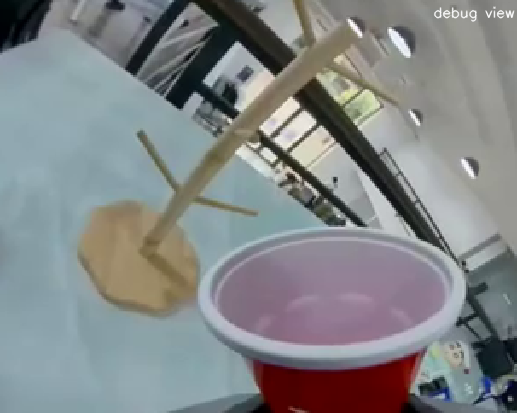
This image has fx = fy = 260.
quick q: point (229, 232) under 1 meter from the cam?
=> Yes
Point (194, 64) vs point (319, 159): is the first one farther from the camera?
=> No
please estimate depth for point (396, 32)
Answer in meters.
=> 3.369 meters
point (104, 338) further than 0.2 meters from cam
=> Yes
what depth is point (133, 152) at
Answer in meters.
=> 0.477 meters
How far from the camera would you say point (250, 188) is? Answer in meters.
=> 0.678 meters
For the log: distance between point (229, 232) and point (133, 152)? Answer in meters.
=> 0.222 meters
